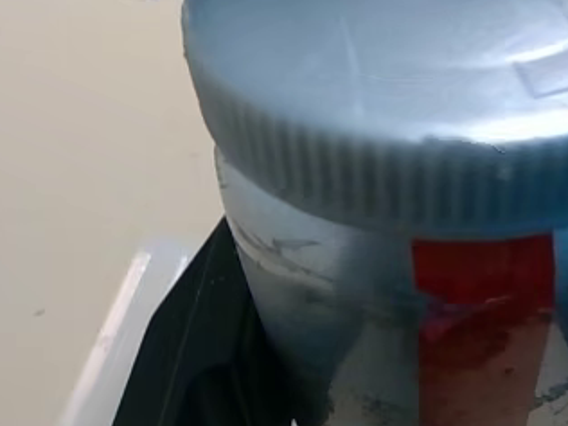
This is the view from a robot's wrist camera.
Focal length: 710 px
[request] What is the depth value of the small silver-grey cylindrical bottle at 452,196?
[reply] 5.8 cm.
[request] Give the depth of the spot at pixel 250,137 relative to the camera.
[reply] 6.5 cm.
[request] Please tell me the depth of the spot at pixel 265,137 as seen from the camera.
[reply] 6.3 cm.
